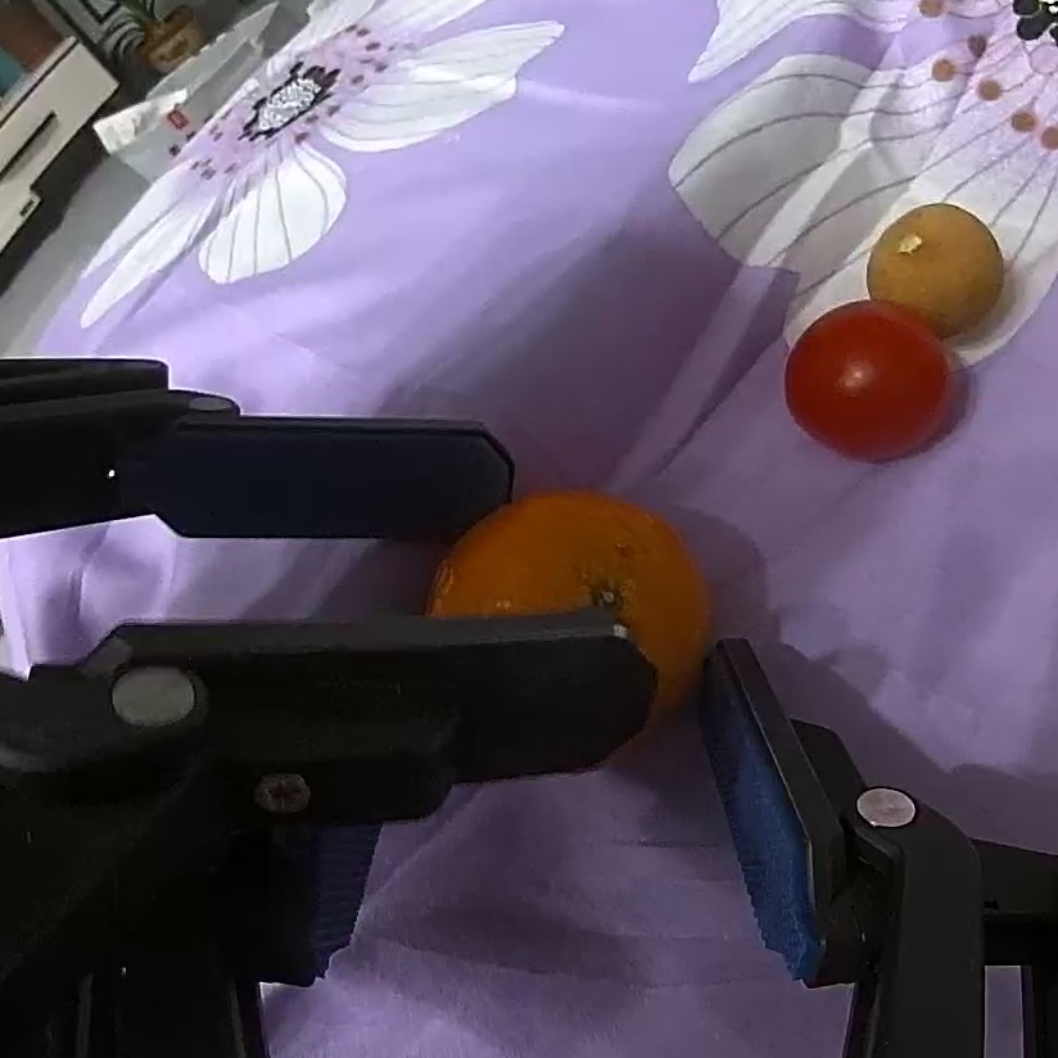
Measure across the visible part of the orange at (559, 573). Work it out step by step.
Actual size ≈ 3.9 cm
Edges: (474, 526), (703, 653)
Size in the image = √((703 - 474)² + (653 - 526)²) = 262 px
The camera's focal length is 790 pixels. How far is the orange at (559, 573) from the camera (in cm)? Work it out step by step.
Depth = focal length × actual size / size in the image = 790 × 3.9 / 262 = 11.8 cm
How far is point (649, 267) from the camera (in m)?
0.145
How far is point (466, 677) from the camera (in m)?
0.071
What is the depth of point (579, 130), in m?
0.222
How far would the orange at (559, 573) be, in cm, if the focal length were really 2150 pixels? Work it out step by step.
Depth = focal length × actual size / size in the image = 2150 × 3.9 / 262 = 32.0 cm
